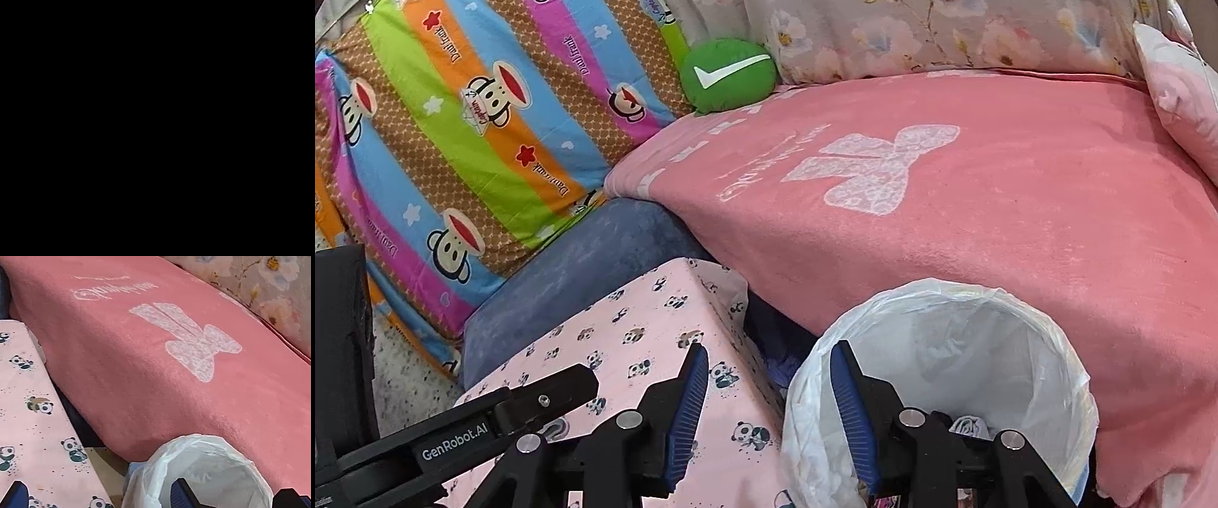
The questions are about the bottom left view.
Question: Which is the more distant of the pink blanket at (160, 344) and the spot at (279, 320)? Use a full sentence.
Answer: Ranking the pink blanket at (160, 344) and the spot at (279, 320) by depth, the farther comes out as the spot at (279, 320).

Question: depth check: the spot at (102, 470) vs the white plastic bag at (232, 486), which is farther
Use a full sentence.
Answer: Between the spot at (102, 470) and the white plastic bag at (232, 486), the object deeper in the scene is the spot at (102, 470).

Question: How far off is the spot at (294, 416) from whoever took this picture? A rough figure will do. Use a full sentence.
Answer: The spot at (294, 416) sits 54 centimetres from the camera.

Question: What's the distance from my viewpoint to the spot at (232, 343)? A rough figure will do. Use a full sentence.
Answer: Looking through the camera, the spot at (232, 343) is about 64 centimetres away.

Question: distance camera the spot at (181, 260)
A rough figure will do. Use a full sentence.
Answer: The camera is separated from the spot at (181, 260) by 103 centimetres.

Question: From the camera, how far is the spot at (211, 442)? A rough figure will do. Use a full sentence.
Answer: Measured from the camera, the spot at (211, 442) is 38 centimetres away.

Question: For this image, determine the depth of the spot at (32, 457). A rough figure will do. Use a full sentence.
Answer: The camera sees the spot at (32, 457) at a depth of 26 centimetres.

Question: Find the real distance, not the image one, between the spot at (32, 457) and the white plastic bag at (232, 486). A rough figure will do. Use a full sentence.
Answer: The vector from the spot at (32, 457) to the white plastic bag at (232, 486) has a length of 33 centimetres.

